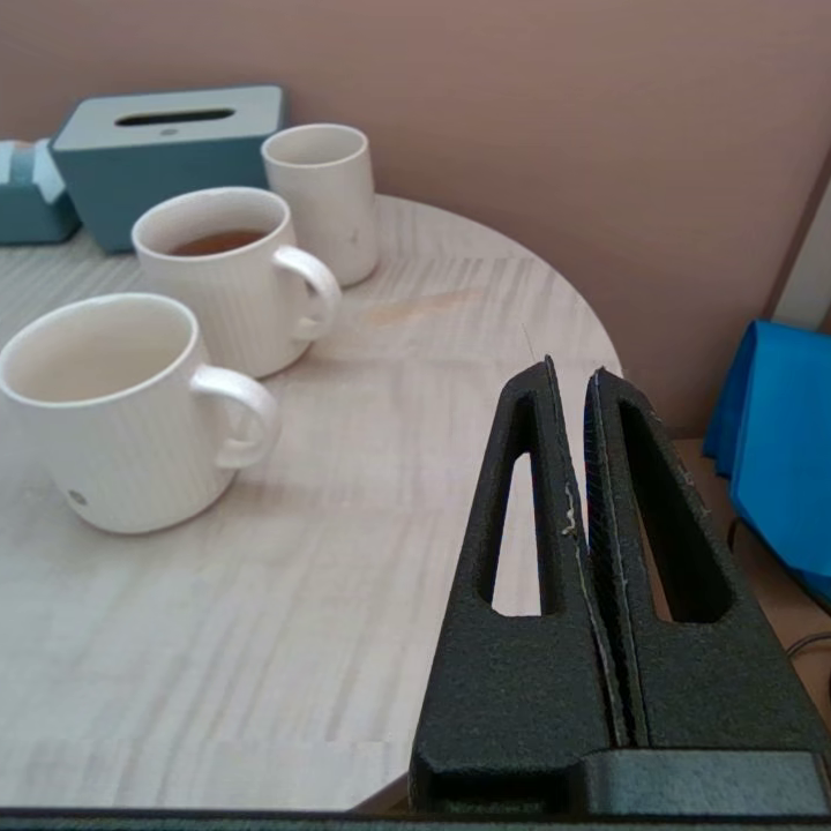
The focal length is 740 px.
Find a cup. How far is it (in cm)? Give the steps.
Pixel: (105, 353)
Edges: (45, 315), (215, 499)
Span in pixels = √((215 − 45)² + (499 − 315)²) = 251 px
True span ≈ 13.0 cm
Distance = focal length × true span ÷ span in pixels = 740 × 13.0 ÷ 251 = 38.3 cm
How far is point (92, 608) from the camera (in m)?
0.366
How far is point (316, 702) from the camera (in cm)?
32.7
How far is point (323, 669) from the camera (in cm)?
33.9
